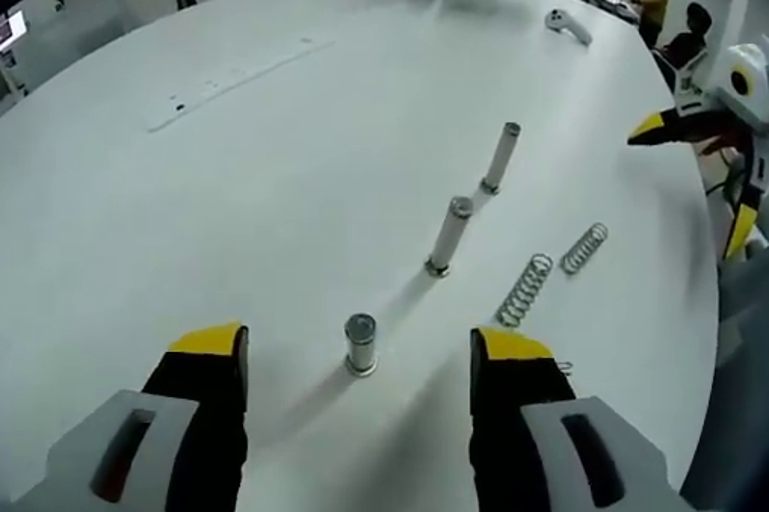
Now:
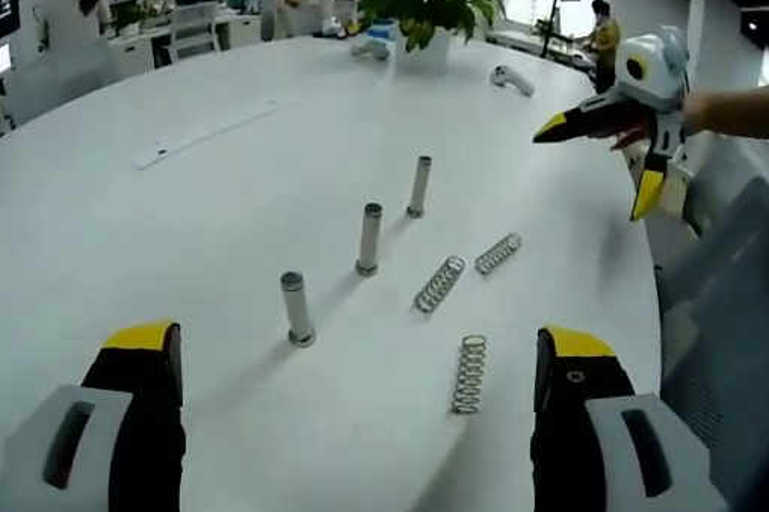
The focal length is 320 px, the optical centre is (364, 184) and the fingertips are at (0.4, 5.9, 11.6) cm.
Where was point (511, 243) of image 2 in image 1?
[597, 235]
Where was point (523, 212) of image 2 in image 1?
[605, 191]
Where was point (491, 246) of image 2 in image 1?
[577, 240]
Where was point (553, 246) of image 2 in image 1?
[639, 240]
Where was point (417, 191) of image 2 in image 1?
[498, 163]
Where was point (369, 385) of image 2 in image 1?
[443, 422]
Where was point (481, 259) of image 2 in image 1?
[567, 256]
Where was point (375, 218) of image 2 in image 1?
[463, 218]
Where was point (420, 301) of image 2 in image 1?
[504, 313]
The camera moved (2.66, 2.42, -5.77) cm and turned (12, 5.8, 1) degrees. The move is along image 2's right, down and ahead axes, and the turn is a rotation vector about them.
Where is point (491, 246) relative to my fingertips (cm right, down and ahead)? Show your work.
Same point in image 1: (577, 240)
Lens distortion: significant, but it mostly cancels in the depth
With the camera's turn undone = (577, 240) rotated by (-12, -5.8, -1) degrees = (545, 303)
Disparity in y = 303 - 246 = 57 px
Pixels from centre = 303 - 184 = 119 px
Depth = (focal length * move down - pixels from centre * move ahead) / disparity = (320 * 2.42 - 119 * (-5.77)) / 57 = (774.4 - (-686.63)) / 57 = 1461.03 / 57 = 25.6 cm
Right of the camera ≈ 10.9 cm
Down from the camera ≈ 5.4 cm
Offset = (right, down, depth) - fingertips = (10.9, 5.4, 25.6) - (0.4, 5.9, 11.6) = (10.5, -0.5, 14.0) cm
Between the fingers? no
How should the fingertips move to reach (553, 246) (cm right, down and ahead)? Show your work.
Same point in image 1: (639, 240)
Lens distortion: significant, but it mostly cancels in the depth
With the camera's turn undone = (639, 240) rotated by (-12, -5.8, -1) degrees = (602, 301)
Disparity in y = 301 - 246 = 55 px
Pixels from centre = 301 - 184 = 117 px
Depth = (focal length * move down - pixels from centre * move ahead) / disparity = (320 * 2.42 - 117 * (-5.77)) / 55 = (774.4 - (-675.09)) / 55 = 1449.49 / 55 = 26.4 cm
Right of the camera ≈ 18.1 cm
Down from the camera ≈ 6.0 cm
Offset = (right, down, depth) - fingertips = (18.1, 6.0, 26.4) - (0.4, 5.9, 11.6) = (17.7, 0.1, 14.8) cm
Between the fingers? no
